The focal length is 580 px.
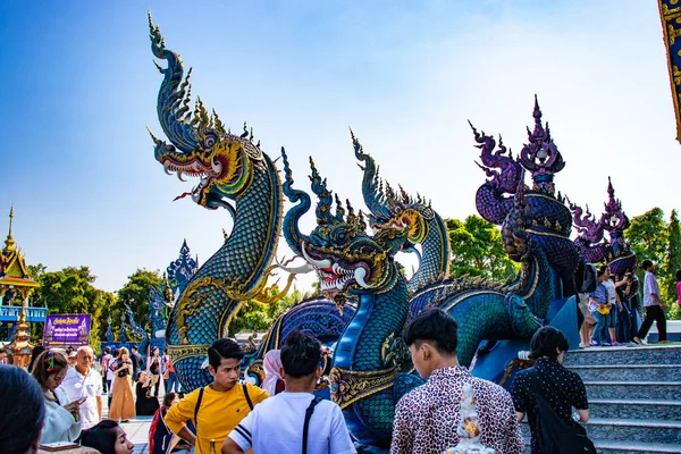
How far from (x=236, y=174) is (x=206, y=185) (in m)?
0.48

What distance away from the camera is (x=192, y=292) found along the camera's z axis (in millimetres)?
7496

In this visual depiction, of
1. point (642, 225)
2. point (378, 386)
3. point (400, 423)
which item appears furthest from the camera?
point (642, 225)

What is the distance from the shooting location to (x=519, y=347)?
286 inches

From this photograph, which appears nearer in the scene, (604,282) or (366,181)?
(604,282)

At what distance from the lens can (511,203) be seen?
9008 millimetres

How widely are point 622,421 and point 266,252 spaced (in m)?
4.59

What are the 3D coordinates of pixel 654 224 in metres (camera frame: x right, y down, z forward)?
(16.52, -0.15, 30.78)

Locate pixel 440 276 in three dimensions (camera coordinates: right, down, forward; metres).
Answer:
(1.82, 0.89, 10.59)

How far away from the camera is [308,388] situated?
2.44 meters

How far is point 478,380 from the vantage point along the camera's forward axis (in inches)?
84.1

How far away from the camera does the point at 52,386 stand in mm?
3570

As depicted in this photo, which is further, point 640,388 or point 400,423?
point 640,388

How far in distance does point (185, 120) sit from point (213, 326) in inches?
118

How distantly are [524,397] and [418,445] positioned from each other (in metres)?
1.27

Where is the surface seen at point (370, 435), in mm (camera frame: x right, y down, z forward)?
(272, 1886, 5297)

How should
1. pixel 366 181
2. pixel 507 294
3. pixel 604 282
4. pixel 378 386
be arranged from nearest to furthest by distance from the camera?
pixel 378 386, pixel 507 294, pixel 604 282, pixel 366 181

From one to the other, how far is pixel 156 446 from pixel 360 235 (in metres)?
2.66

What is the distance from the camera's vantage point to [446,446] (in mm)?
2006

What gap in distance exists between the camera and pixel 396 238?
6012 millimetres

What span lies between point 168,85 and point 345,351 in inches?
203

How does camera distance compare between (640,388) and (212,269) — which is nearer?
(640,388)

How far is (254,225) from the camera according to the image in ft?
25.8
